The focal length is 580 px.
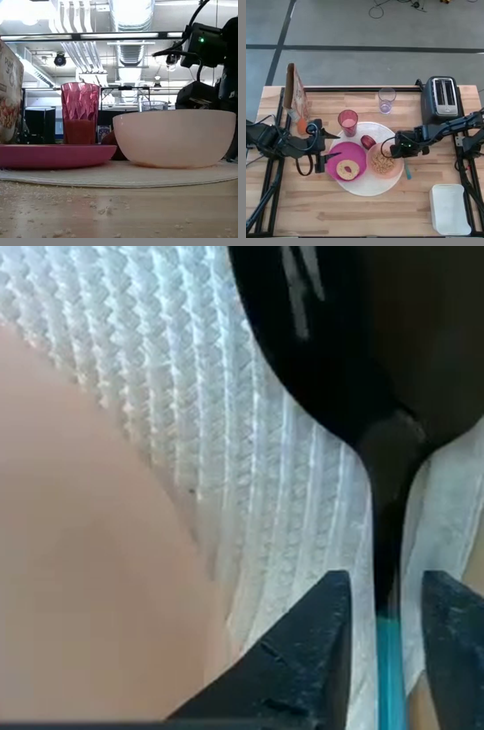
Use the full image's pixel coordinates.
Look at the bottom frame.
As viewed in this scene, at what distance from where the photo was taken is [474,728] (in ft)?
0.25

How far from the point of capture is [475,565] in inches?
4.21

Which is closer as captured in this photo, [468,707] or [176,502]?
[468,707]

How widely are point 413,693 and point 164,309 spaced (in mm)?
98

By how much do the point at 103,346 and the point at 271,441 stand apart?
4.2cm

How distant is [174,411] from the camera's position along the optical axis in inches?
5.06

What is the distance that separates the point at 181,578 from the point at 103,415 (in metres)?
0.04

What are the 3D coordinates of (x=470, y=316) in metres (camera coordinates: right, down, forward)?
(0.038, -0.029, 0.092)

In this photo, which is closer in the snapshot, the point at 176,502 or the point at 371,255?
the point at 371,255

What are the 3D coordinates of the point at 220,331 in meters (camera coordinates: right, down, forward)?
(-0.004, -0.030, 0.117)

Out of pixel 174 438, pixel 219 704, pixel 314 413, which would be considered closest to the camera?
pixel 219 704

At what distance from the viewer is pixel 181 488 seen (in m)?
0.14

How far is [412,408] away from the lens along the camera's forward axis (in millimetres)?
102

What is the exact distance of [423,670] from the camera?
0.12 m

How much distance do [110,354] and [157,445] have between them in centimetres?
2.1

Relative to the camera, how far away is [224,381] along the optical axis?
4.74 inches

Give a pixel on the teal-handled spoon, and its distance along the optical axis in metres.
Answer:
(382,312), 0.098 metres

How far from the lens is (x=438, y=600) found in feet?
0.30
